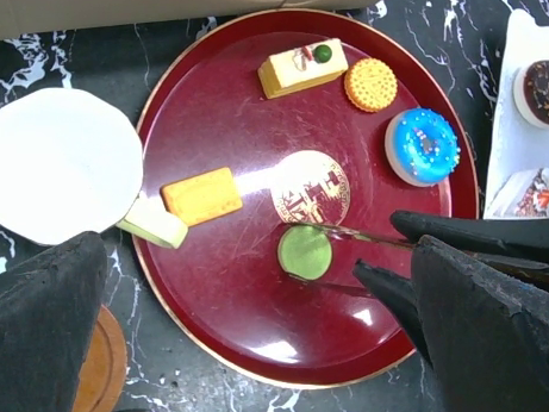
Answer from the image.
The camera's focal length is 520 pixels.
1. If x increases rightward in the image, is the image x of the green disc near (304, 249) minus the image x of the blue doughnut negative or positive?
negative
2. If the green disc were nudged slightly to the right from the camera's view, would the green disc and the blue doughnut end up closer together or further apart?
closer together
